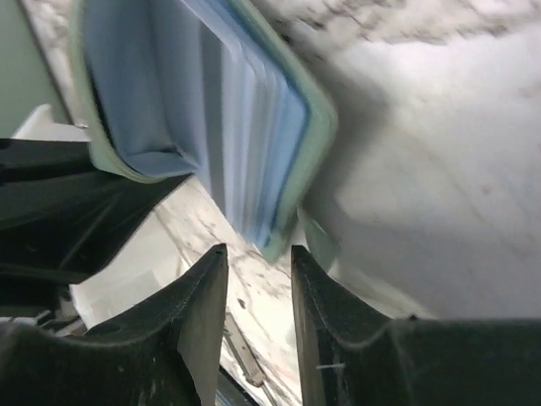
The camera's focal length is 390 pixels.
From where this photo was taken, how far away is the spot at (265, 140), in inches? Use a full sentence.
In this image, the depth of the spot at (265, 140) is roughly 5.0 in.

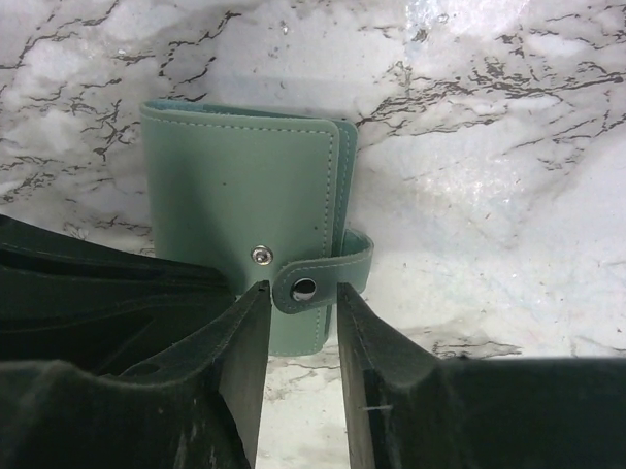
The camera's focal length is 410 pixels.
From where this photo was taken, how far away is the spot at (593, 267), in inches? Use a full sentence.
In this image, the depth of the spot at (593, 267) is roughly 6.3 in.

